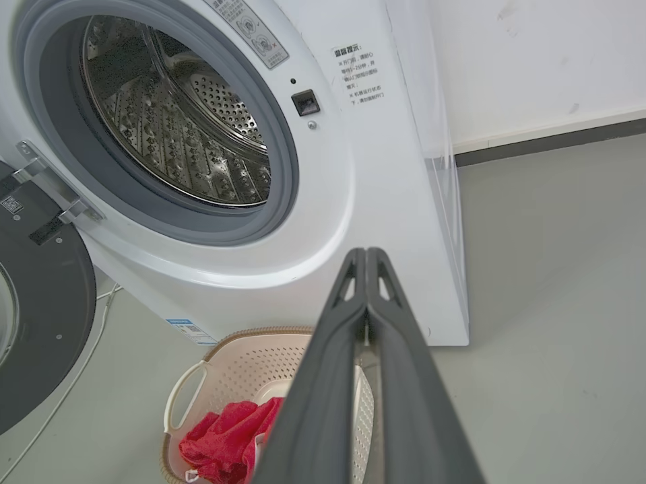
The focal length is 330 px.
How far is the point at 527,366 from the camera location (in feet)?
1.664

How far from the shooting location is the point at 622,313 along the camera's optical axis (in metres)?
0.491

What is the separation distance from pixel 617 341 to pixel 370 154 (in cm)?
51.0

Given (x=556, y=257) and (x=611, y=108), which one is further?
(x=611, y=108)

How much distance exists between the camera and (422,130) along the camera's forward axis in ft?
1.076

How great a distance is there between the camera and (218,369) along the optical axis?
2.068ft

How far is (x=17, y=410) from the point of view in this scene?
1.757 ft

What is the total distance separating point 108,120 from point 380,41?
47.1cm

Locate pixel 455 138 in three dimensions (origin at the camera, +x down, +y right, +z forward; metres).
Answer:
(-0.301, 0.381, 0.910)

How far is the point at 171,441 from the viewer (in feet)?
1.725

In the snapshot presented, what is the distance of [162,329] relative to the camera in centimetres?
98.7

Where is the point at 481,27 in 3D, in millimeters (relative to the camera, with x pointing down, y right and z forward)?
(-500, 365, 713)

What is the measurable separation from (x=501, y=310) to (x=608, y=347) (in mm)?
174

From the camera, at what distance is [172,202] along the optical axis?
0.584 meters

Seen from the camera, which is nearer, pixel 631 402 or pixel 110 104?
pixel 631 402

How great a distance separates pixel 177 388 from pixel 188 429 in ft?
0.220

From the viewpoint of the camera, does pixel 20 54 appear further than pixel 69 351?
No
